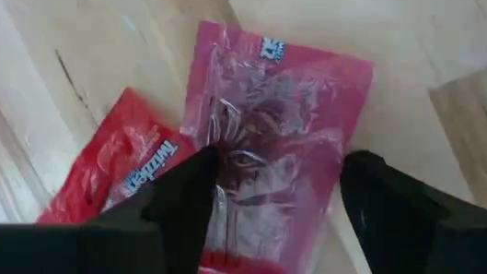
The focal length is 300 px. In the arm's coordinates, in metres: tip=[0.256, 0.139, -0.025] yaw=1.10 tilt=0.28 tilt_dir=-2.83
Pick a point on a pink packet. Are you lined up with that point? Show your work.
Pink packet: pixel (275, 117)
Spot straight below the gripper: (279, 158)
Gap right in the image ≈ 0.000 m
Gap up in the image ≈ 0.018 m
Image right, in the arm's axes = (cos(yaw), sin(yaw)) = (cos(1.10), sin(1.10)) = (0.454, 0.891)
Image up, in the arm's axes = (-sin(yaw), cos(yaw)) = (-0.891, 0.454)
Move = gap right * image right + gap up * image up = 0.000 * (0.454, 0.891) + 0.018 * (-0.891, 0.454) = (-0.016, 0.008) m
Goal = tip + move = (0.256, 0.139) + (-0.016, 0.008) = (0.240, 0.147) m
Distance to move = sqrt((-0.016)^2 + 0.008^2) = 0.018 m
Lined up (within 0.02 m)? 0.018 < 0.02, so yes
